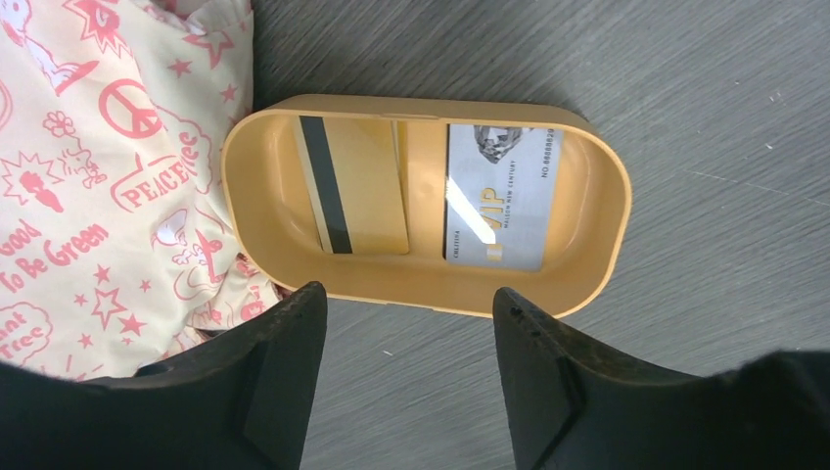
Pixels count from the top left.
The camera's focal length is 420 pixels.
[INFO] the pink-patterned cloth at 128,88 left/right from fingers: 14.8 centimetres left
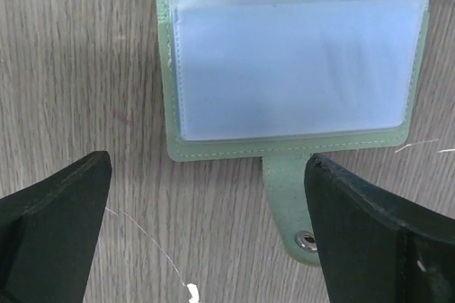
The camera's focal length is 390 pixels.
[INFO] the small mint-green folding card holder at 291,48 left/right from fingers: 3.3 centimetres right
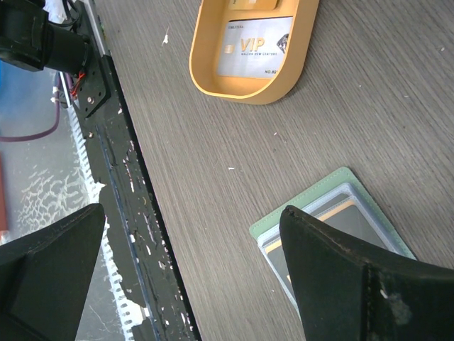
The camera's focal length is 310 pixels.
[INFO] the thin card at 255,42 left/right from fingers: 6.0 centimetres right
